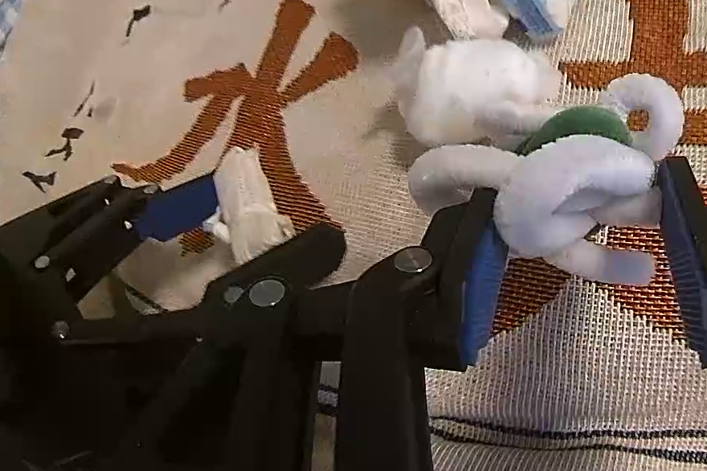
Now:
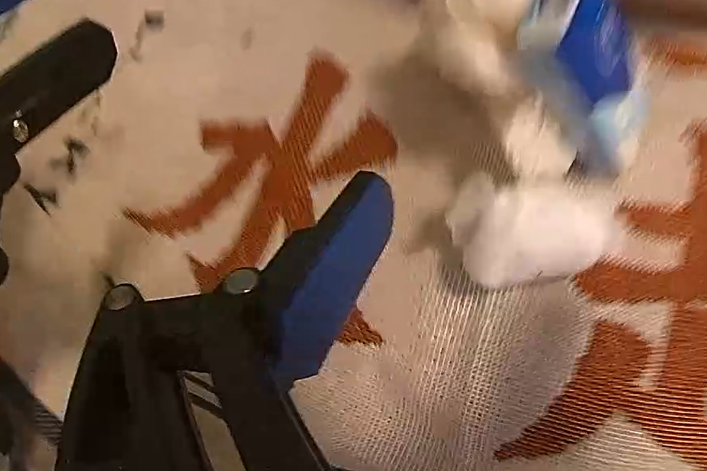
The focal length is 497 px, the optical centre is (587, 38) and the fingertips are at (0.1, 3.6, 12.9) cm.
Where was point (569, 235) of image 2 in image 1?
[501, 76]
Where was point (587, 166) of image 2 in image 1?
[523, 27]
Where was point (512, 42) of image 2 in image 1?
out of view
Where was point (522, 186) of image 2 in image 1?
[454, 42]
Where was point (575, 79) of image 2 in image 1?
out of view
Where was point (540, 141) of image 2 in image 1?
[469, 2]
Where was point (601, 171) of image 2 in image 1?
[536, 28]
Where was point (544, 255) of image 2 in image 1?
[477, 98]
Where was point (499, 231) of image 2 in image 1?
[431, 80]
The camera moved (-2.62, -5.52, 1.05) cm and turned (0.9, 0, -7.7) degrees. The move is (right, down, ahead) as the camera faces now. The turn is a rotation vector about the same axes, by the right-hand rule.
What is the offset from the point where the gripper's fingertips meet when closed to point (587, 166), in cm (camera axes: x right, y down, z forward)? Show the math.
In image 1: (523, 27)
Lens distortion: small
Corrected for the turn = (523, 27) rotated by (-0.9, 0, 7.7) degrees = (525, 26)
Shift in y = 26 − 166 = -140 px
Pixels from centre = 26 − 38 = -12 px
Depth = (focal length × move down − pixels from centre × move ahead) / shift = (497 × (-5.52) − (-12) × 1.05) / (-140) = (-2743.44 − (-12.6)) / (-140) = -2730.84 / (-140) = 19.5 cm
Right of the camera = (x − centre x) × depth / focal length = (587 − 587) × 19.5 / 497 = 0.0 cm
Down from the camera = (y − centre y) × depth / focal length = (166 − 38) × 19.5 / 497 = 5.0 cm
Offset = (right, down, depth) − fingertips = (0.0, 5.0, 19.5) − (0.1, 3.6, 12.9) = (-0.1, 1.4, 6.6) cm
If I closed now, would that point be between the fingertips? no
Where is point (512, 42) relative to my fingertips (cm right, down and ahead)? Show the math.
In image 1: out of view, so can't triangulate
Estimated depth ≈ 18.1 cm
Right of the camera = (x − centre x) × depth / focal length = (512 − 587) × 18.1 / 497 = -2.7 cm
Down from the camera = (y − centre y) × depth / focal length = (42 − 38) × 18.1 / 497 = 0.1 cm
Offset = (right, down, depth) − fingertips = (-2.7, 0.1, 18.1) − (0.1, 3.6, 12.9) = (-2.8, -3.5, 5.2) cm
If I closed now, would that point be between the fingertips? no
